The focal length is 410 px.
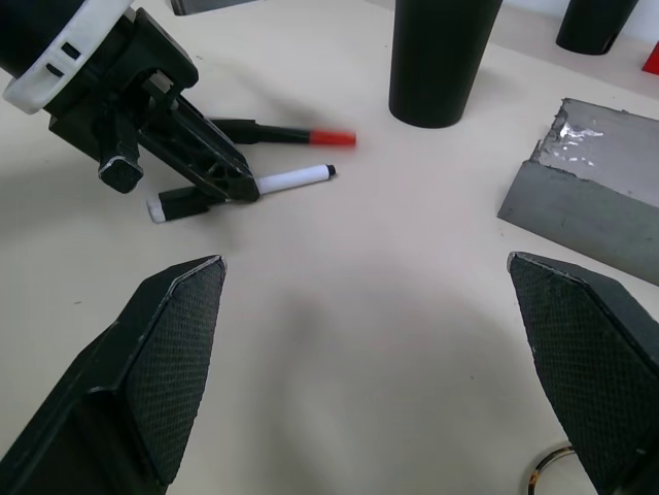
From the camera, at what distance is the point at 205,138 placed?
19.3 cm

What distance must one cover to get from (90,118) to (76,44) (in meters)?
0.035

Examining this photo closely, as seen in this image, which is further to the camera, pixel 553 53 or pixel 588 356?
pixel 553 53

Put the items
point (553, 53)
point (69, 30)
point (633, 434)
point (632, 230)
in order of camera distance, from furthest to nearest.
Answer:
1. point (553, 53)
2. point (632, 230)
3. point (69, 30)
4. point (633, 434)

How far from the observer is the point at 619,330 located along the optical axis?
0.210 ft

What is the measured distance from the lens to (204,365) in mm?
86

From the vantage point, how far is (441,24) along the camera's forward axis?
247mm

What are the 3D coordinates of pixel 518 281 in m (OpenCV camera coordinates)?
(0.047, 0.008, 0.099)

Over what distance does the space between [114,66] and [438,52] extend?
7.66 inches

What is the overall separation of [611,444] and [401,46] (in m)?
0.269

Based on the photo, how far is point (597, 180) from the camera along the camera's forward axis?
0.719 feet

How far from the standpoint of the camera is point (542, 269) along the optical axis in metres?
0.087

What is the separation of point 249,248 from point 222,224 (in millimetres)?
24

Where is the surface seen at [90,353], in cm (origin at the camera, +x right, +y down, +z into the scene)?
(-3.6, 1.6, 6.2)

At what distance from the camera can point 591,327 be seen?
7.0cm

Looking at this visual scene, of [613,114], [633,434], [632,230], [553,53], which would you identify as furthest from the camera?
[553,53]

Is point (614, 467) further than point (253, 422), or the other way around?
point (253, 422)

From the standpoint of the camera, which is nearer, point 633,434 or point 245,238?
point 633,434

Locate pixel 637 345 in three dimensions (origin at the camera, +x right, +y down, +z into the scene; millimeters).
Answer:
(47, 15, 61)

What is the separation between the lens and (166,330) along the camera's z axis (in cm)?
6.9

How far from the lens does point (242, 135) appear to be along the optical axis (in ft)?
0.879

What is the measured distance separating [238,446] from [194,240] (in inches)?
4.13

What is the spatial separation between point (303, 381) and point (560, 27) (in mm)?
526
